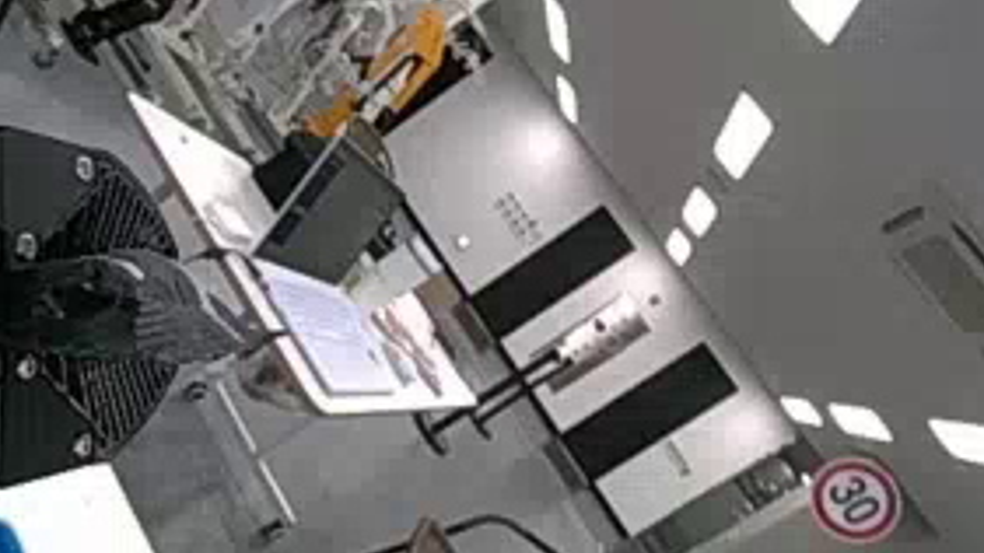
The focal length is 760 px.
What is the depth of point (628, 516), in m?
9.064
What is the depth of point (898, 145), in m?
3.459
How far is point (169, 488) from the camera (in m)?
1.922
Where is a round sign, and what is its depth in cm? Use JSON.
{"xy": [852, 495], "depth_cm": 417.8}
